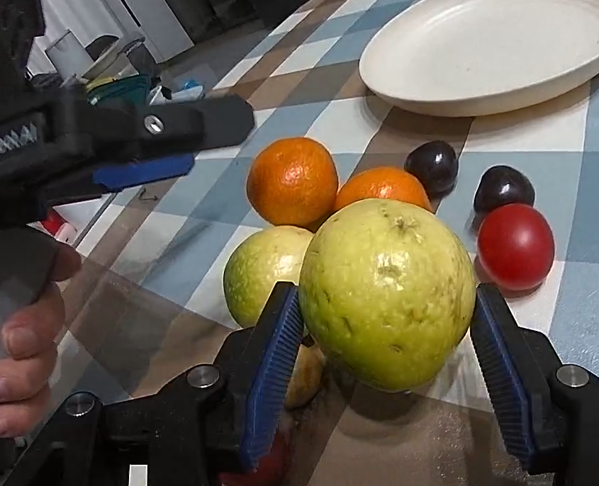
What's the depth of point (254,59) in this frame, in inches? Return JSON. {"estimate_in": 20.5}
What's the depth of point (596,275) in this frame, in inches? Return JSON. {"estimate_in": 5.2}
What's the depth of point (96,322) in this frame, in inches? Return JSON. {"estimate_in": 12.1}
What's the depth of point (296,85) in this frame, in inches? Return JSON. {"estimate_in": 15.4}
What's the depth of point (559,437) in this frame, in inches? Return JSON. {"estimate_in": 2.4}
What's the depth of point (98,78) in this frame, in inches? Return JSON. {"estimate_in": 51.6}
